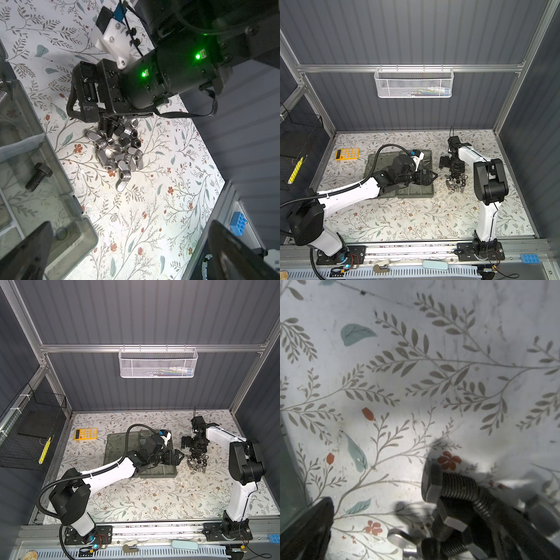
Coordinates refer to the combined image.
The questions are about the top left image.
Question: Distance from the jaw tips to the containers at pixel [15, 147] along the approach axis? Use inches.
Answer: About 4.0 in

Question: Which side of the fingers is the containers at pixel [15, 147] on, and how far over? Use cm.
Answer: Left: 13.3 cm

